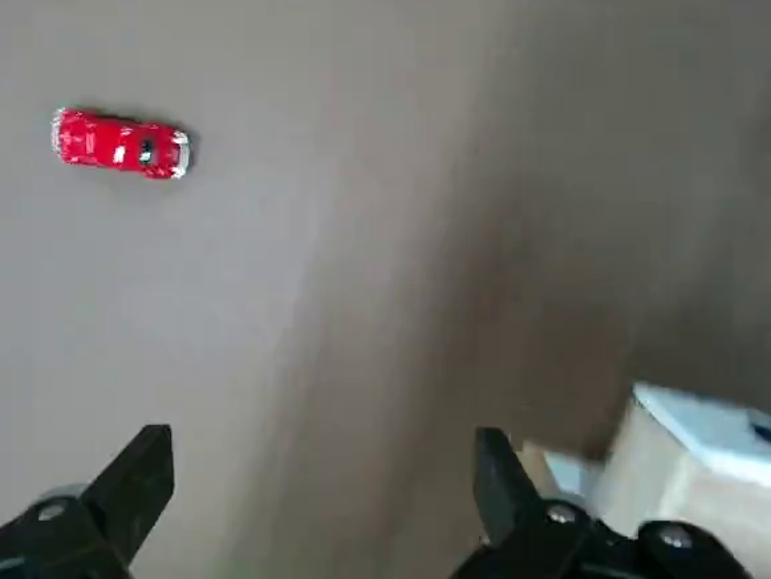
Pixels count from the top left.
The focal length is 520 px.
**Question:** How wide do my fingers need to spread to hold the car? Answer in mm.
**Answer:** ~41 mm

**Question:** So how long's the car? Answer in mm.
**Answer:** ~119 mm

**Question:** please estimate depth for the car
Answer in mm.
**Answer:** ~400 mm

